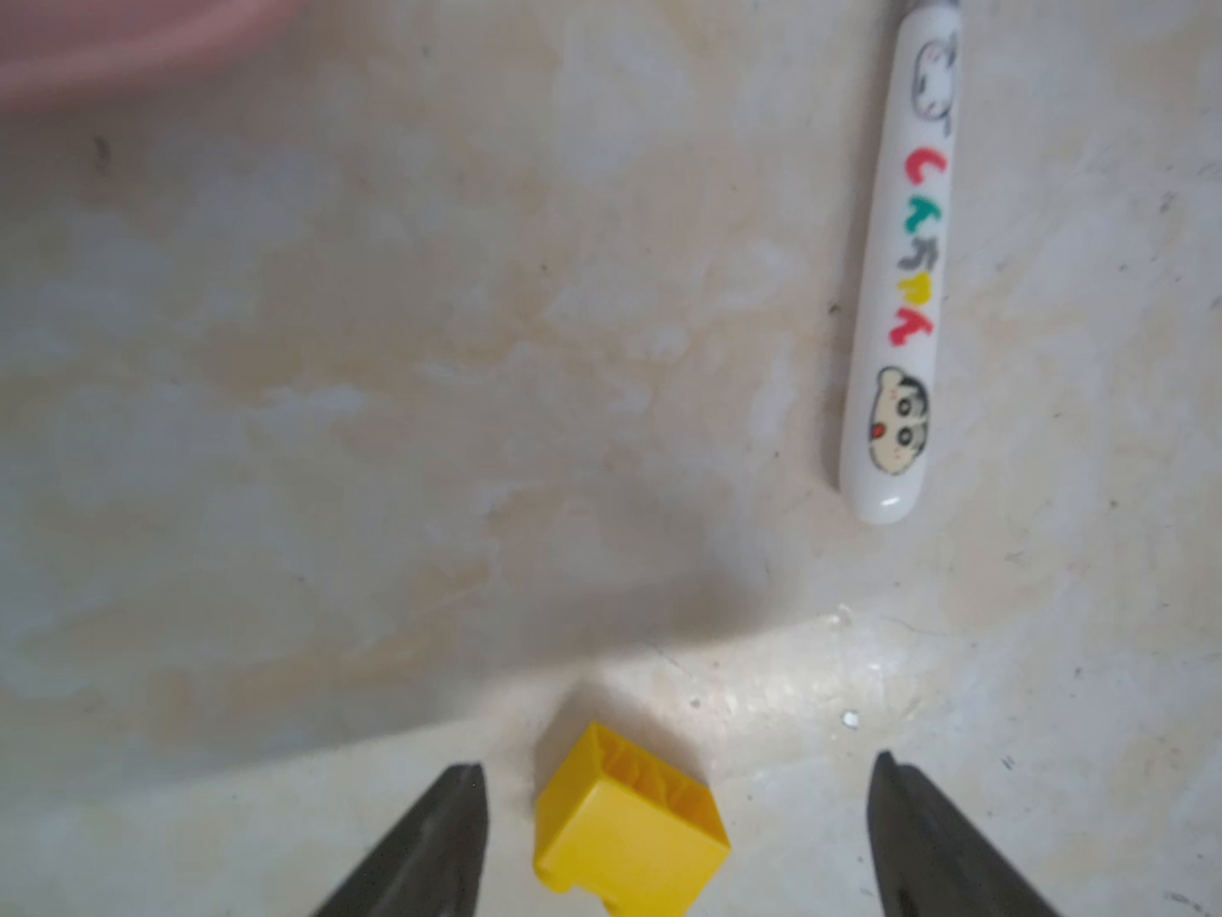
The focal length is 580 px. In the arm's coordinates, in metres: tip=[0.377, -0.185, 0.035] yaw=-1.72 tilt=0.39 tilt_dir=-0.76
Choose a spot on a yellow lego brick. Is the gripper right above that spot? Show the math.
Yellow lego brick: at (629, 839)
Going straight down, the gripper lands at: (643, 713)
Error right in the image: about -0.005 m
Error up in the image: about -0.014 m
Image right, in the arm's axes = (cos(yaw), sin(yaw)) = (cos(-1.72), sin(-1.72)) = (-0.149, -0.989)
Image up, in the arm's axes = (-sin(yaw), cos(yaw)) = (0.989, -0.149)
Move = error right * image right + error up * image up = -0.005 * (-0.149, -0.989) + (-0.014) * (0.989, -0.149) = (-0.013, 0.007) m
New position = tip + move = (0.377, -0.185) + (-0.013, 0.007) = (0.364, -0.178) m
Distance to move = sqrt((-0.013)^2 + 0.007^2) = 0.015 m
Lined up (within 0.02 m)? 0.015 < 0.02, so yes
